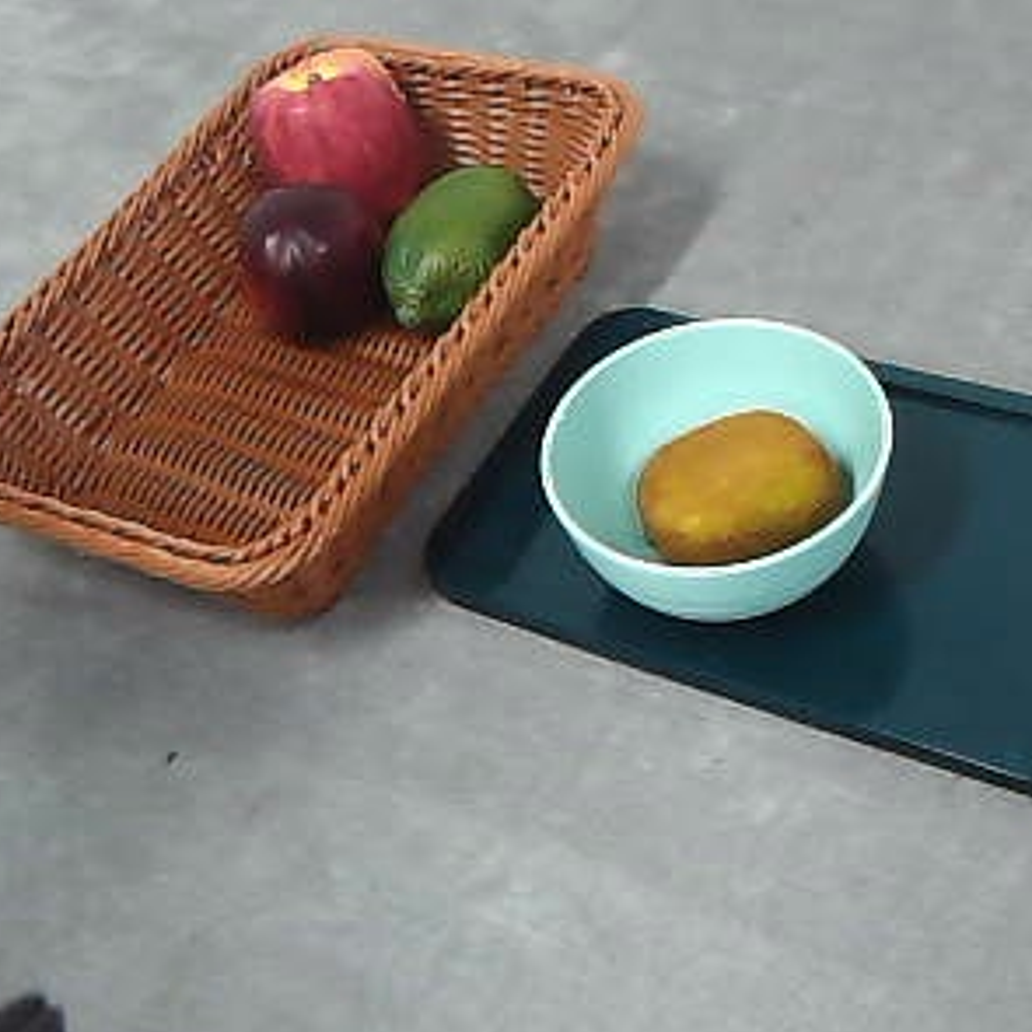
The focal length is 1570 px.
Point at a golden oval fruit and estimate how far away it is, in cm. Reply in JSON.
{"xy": [746, 481], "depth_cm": 53.8}
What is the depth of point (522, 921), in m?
0.501
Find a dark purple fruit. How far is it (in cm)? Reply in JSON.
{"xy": [309, 257], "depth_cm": 63.0}
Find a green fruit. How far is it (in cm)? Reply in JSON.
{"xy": [449, 246], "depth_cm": 62.4}
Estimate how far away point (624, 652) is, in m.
0.559
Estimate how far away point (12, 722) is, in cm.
58.8
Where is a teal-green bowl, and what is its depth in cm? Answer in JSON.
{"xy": [610, 547], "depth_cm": 55.2}
